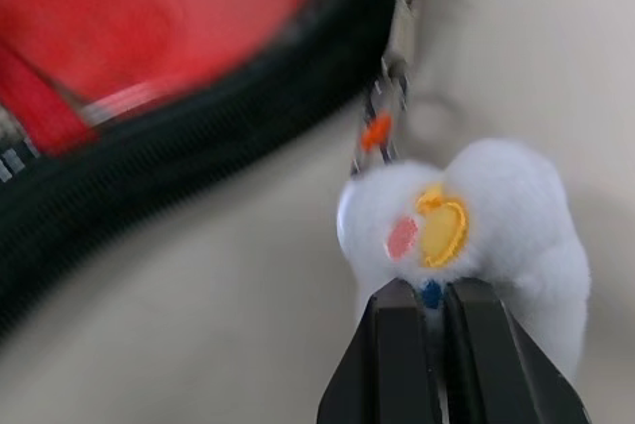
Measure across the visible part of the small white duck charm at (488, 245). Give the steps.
Actual size: about 5.0 cm
Edge pixels: (337, 202), (589, 274)
Size in pixels = sqrt((589 - 337)^2 + (274 - 202)^2) = 262 px
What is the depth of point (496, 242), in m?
0.090
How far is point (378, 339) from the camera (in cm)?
7.2
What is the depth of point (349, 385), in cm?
7.0
